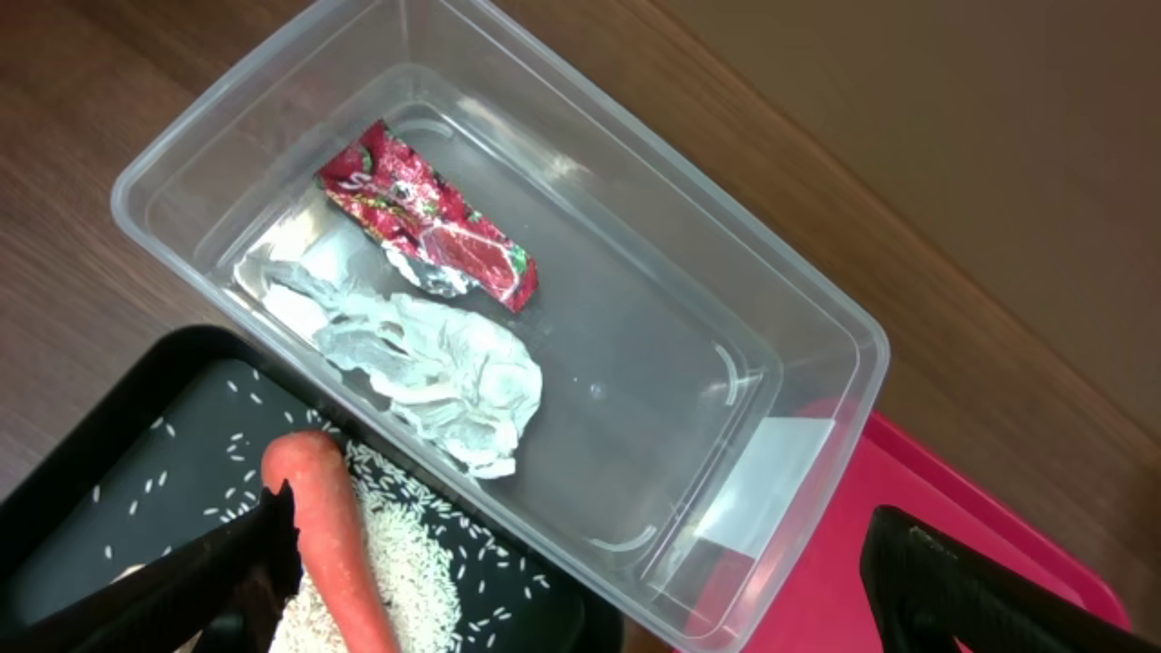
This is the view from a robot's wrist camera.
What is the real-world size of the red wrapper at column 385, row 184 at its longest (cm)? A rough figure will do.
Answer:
Approximately 14 centimeters
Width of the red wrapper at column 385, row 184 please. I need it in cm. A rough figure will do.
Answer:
Approximately 5 centimeters
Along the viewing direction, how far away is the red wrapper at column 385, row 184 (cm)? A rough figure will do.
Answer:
Approximately 34 centimeters
